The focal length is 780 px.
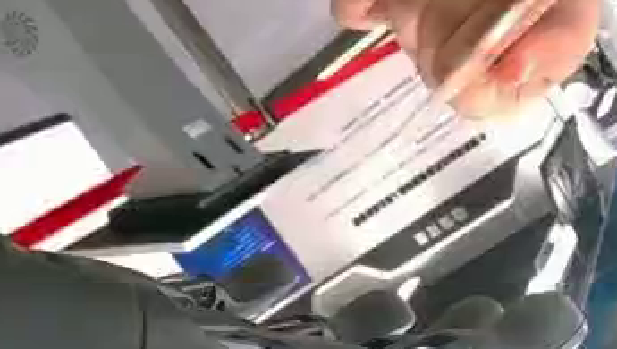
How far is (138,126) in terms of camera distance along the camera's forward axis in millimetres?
1474

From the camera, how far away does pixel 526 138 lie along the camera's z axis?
815.4 centimetres

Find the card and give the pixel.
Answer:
[514, 31]

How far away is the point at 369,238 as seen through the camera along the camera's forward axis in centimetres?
923.1

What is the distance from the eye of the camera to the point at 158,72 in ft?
5.089

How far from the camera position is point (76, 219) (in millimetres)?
1580
